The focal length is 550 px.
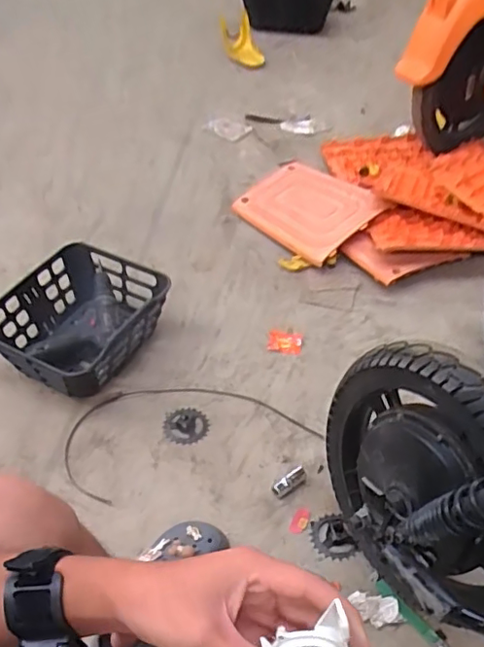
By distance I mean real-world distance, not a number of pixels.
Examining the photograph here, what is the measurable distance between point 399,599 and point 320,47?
6.630 ft

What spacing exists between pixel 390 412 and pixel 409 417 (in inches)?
1.40

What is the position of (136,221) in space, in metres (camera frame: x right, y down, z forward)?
(-0.296, -0.241, 1.721)

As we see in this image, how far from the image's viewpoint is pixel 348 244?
1.41 m

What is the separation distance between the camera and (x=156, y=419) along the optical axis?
1.06 metres

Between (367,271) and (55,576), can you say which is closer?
(55,576)

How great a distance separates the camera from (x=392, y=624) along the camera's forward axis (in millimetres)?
742

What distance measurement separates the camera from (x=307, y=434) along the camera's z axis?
3.422 feet

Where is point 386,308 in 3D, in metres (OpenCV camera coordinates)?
(0.324, -0.007, 1.328)

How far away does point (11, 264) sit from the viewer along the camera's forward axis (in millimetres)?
1434

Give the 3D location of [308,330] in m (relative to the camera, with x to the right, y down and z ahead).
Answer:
(0.143, 0.036, 1.250)

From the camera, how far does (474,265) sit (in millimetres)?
1442

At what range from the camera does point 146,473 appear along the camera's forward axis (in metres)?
0.97

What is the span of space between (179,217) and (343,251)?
42.5cm

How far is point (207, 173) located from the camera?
1.69m

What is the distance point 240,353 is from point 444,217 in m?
0.61

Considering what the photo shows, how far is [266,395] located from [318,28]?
5.614 feet

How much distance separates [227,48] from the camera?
7.423 ft

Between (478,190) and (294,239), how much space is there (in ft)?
1.39
